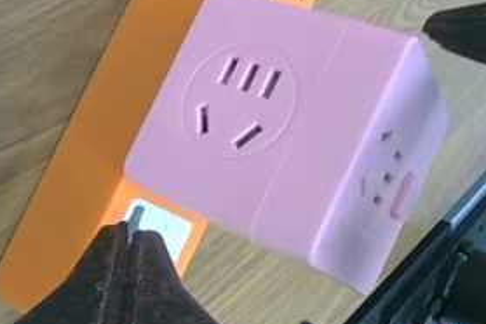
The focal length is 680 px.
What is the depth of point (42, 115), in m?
0.205
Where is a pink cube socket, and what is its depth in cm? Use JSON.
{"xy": [295, 128], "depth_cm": 16.2}
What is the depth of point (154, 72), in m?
0.200
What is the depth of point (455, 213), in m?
0.525
